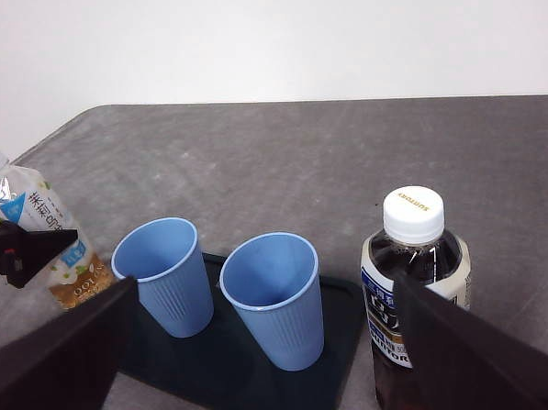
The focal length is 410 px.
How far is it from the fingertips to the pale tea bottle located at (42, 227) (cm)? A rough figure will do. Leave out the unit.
37
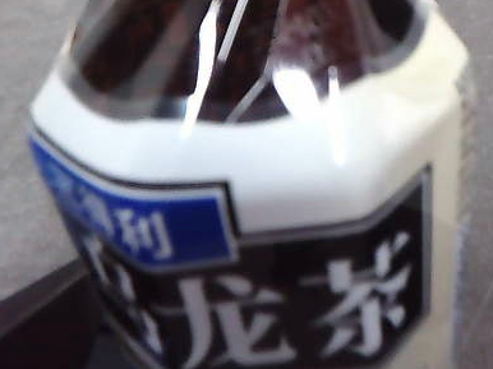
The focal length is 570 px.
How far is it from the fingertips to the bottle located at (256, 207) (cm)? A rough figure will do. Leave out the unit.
7
